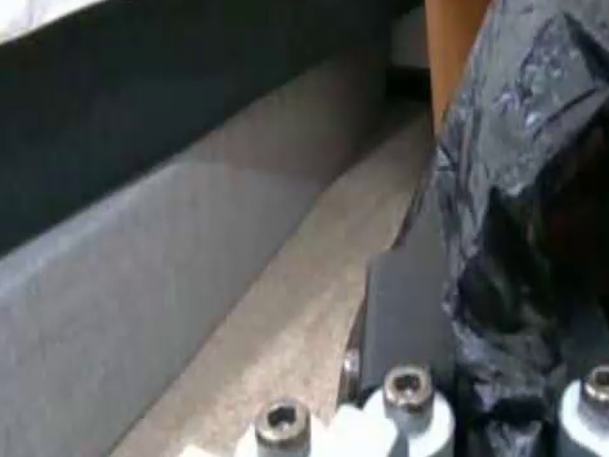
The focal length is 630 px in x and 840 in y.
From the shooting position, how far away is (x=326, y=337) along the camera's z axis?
706 millimetres

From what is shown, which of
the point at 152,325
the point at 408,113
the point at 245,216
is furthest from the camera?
the point at 408,113

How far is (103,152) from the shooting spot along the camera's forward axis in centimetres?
58.0

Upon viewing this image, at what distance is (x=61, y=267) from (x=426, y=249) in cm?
49.4

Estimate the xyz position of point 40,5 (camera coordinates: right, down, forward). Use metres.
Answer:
(-0.185, -0.119, 0.485)

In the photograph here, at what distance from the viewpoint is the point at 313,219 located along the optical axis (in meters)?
0.912

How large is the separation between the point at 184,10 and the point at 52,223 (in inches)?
7.24

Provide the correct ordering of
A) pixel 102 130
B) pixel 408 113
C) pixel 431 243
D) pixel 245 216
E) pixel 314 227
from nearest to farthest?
pixel 431 243
pixel 102 130
pixel 245 216
pixel 314 227
pixel 408 113

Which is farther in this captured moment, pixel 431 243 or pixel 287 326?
pixel 287 326

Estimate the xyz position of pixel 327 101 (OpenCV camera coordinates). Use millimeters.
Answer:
(37, -142, 945)

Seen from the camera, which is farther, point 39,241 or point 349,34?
point 349,34

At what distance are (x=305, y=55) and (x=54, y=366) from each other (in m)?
0.375

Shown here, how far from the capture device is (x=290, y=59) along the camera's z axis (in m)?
0.744

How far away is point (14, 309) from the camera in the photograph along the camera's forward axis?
0.530 m

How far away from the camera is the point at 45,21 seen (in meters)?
0.490

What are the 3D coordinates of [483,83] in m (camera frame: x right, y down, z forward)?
(0.034, -0.021, 0.115)

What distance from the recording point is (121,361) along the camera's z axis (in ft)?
2.048

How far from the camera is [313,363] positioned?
675 mm

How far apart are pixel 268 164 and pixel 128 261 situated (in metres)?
0.242

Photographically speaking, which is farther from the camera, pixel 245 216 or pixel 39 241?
pixel 245 216

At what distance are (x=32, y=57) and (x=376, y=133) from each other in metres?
0.684

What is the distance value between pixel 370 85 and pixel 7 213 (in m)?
0.682

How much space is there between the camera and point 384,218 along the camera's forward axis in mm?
882
